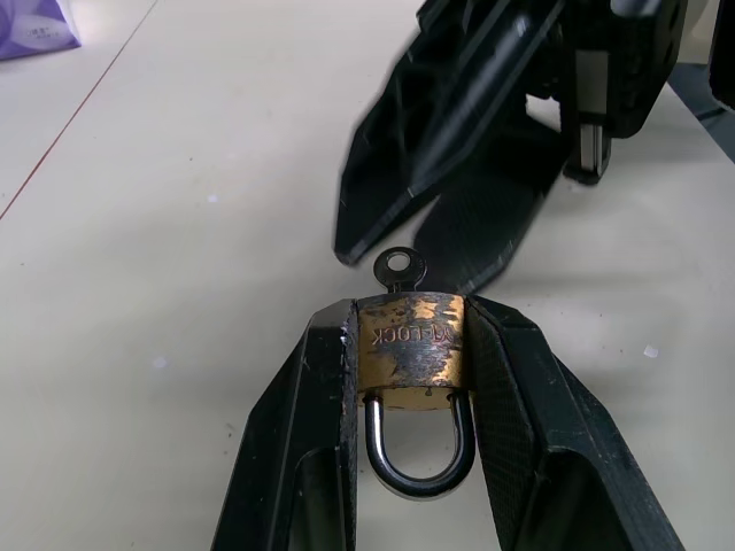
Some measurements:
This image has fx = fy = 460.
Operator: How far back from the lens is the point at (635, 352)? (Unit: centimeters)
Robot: 17.4 centimeters
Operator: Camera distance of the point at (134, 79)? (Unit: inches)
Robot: 12.1 inches
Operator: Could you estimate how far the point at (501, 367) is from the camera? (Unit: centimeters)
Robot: 7.1 centimeters
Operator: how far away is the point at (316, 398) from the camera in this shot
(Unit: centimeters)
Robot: 6.4 centimeters
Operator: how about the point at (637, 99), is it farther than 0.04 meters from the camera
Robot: Yes
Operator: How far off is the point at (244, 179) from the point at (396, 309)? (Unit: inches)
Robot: 6.7 inches
